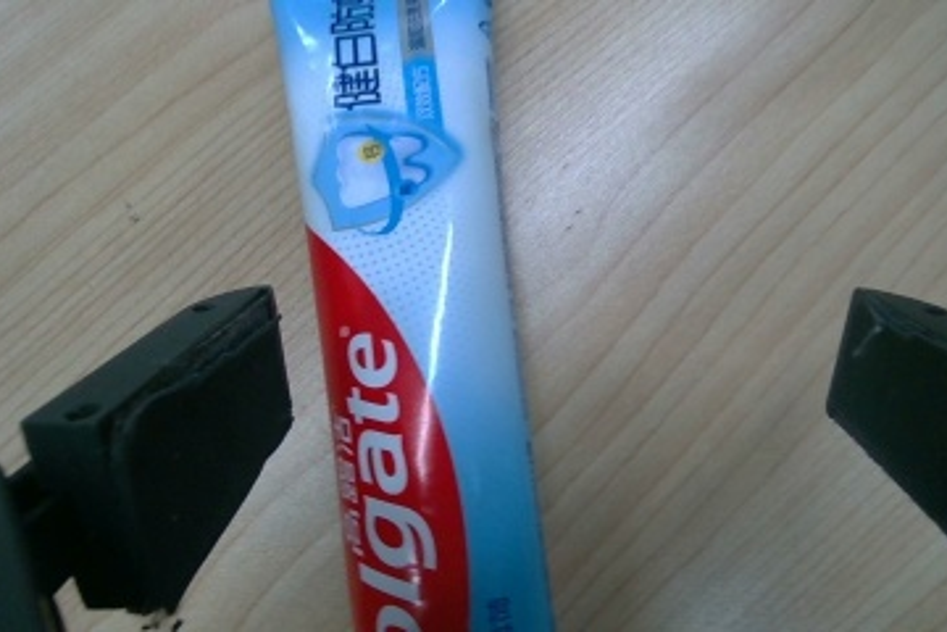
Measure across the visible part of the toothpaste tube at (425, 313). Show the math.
Actual span ≈ 3.8 cm
Edge pixels: (320, 325), (511, 305)
Apparent span = sqrt((511 - 320)^2 + (325 - 305)^2) = 192 px
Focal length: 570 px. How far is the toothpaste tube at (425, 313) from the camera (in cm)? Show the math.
Distance = focal length * actual span / apparent span = 570 * 3.8 / 192 = 11.3 cm
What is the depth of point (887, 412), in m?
0.074
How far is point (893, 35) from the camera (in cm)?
14.4
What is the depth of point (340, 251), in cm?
11.3
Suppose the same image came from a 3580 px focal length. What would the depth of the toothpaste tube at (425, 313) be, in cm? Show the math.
Distance = focal length * actual span / apparent span = 3580 * 3.8 / 192 = 70.9 cm
